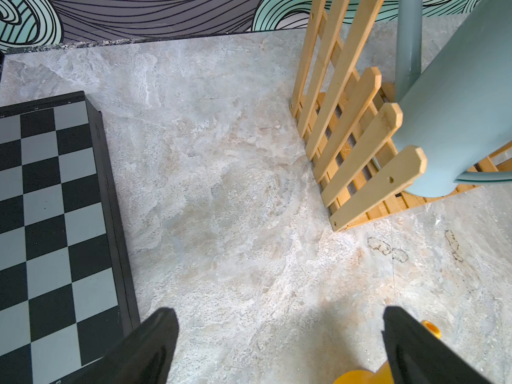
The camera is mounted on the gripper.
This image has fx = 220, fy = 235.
- forward gripper travel left to the chessboard at (58,309) (millimetres): 72
- lateral move to align with the chessboard at (58,309) (millimetres; use signs: + is right): -207
